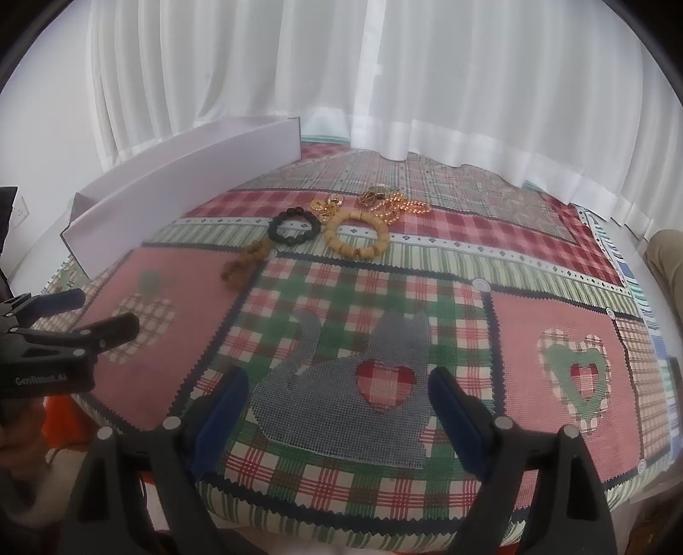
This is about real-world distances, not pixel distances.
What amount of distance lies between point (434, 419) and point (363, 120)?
1.982ft

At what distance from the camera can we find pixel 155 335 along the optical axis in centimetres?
21.7

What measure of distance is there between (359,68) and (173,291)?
0.581m

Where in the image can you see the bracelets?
[328, 232]

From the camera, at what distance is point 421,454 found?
0.152 m

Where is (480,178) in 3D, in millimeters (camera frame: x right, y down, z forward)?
(316, -255, 475)

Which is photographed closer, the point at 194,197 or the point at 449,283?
the point at 449,283

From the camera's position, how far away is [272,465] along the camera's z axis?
0.145 metres

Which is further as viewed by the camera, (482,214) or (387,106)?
(387,106)

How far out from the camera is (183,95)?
0.537 meters

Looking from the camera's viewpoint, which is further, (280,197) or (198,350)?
(280,197)

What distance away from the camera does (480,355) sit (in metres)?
0.204

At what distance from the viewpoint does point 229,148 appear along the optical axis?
1.241 feet

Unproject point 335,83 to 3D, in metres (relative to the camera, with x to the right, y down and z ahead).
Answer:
(-0.003, -0.546, 0.516)

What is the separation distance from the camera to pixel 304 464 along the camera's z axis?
147mm

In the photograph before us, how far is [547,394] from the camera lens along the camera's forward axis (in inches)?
6.67

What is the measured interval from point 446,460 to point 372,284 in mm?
178

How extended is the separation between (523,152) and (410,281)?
0.468m
